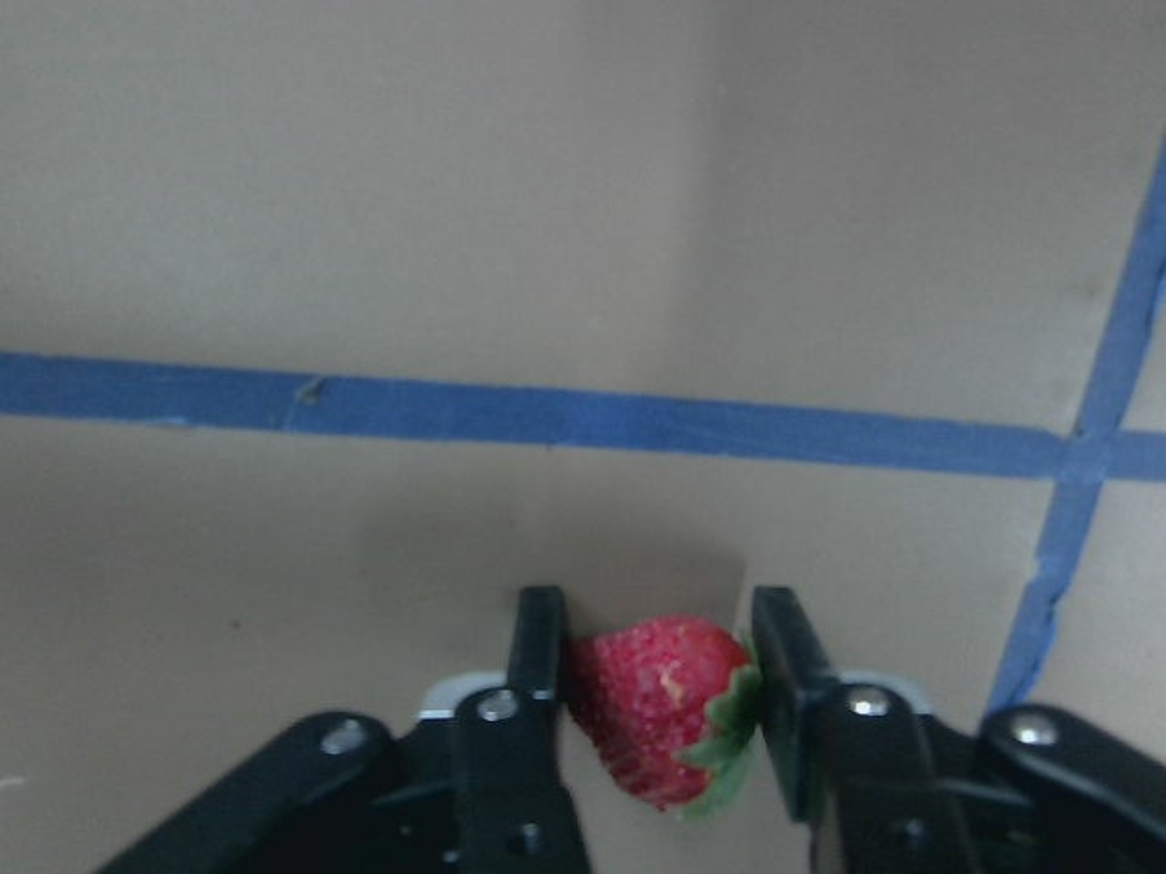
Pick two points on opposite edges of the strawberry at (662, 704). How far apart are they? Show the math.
Real size ≈ 3.1 cm
Edges: (658, 808), (666, 615)
Size in the image = √((666 − 658)² + (808 − 615)²) = 193 px
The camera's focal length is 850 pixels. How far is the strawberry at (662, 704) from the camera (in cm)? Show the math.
Depth = focal length × real size / size in the image = 850 × 3.1 / 193 = 13.7 cm
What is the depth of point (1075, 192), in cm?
14.0
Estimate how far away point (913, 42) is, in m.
0.129
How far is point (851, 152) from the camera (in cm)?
13.3
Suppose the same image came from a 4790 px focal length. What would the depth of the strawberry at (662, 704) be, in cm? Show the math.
Depth = focal length × real size / size in the image = 4790 × 3.1 / 193 = 76.9 cm
